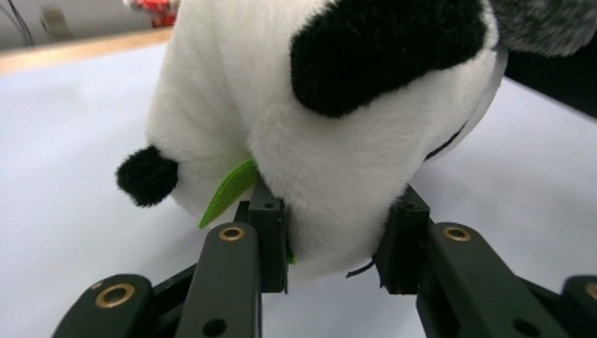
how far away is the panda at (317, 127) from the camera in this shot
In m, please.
0.095 m
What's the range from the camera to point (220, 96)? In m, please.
0.110 m
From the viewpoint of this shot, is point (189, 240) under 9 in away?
Yep
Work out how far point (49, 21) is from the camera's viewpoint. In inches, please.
59.4 in
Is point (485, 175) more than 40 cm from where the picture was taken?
Nope
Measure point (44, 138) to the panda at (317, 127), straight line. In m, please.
0.206 m
